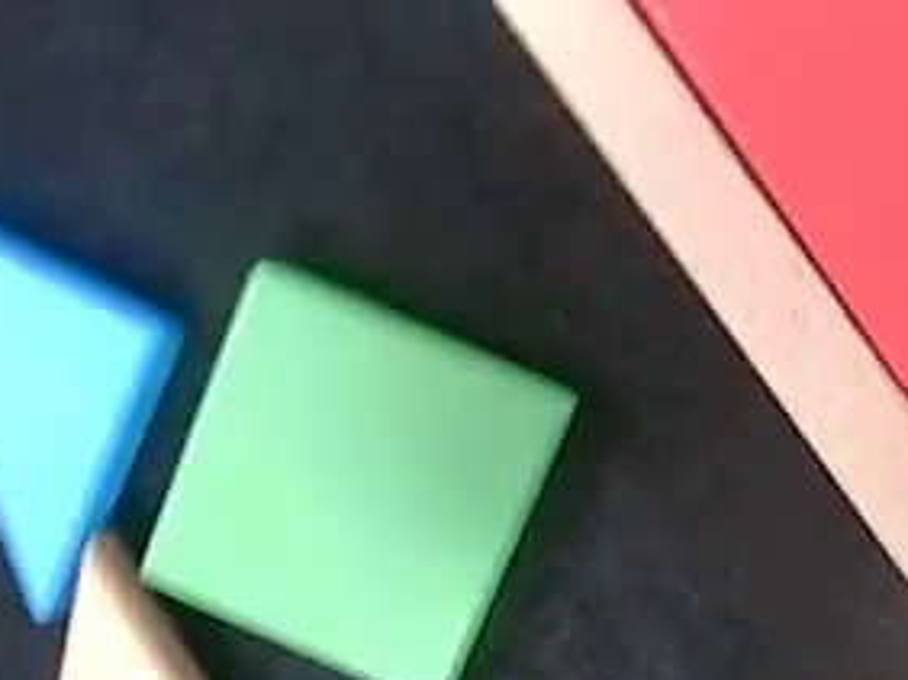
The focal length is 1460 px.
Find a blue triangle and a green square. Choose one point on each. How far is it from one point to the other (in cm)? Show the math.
Blue triangle: at (53, 365), depth: about 14.7 cm
Green square: at (368, 456), depth: about 14.3 cm
Difference in the image plane: about 3.3 cm
Depth difference = 14.7 - 14.3 = 0.4 cm
Straight-line distance = sqrt(difference in the image plane^2 + depth difference^2) = sqrt(3.3^2 + 0.4^2) = 3.3 cm
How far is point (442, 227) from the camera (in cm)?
14.6
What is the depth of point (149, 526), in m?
0.157
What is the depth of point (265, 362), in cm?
14.3
